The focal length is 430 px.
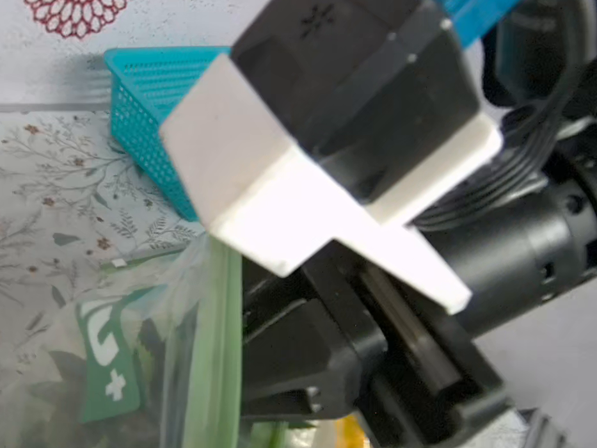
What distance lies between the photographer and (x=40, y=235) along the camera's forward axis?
0.414 meters

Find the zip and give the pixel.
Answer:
(210,376)

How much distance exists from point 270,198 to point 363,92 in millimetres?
21

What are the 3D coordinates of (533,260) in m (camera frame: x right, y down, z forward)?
(0.064, 0.010, 0.146)

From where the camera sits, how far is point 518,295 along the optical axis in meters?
0.146

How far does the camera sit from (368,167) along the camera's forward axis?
0.281 ft

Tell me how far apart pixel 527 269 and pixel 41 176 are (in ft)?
1.630

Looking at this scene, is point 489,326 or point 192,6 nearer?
point 489,326

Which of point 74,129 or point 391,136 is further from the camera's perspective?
point 74,129

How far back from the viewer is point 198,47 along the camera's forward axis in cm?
72.7

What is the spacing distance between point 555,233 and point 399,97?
0.299 feet

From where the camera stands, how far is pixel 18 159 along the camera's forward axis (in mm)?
459

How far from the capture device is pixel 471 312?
13.8cm

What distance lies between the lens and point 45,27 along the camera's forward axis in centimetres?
51.0

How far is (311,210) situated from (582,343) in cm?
79.8

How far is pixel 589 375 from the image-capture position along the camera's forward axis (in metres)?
0.765

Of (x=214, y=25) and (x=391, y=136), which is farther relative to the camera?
(x=214, y=25)

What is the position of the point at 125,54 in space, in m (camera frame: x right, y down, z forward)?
(-0.245, -0.226, 0.579)
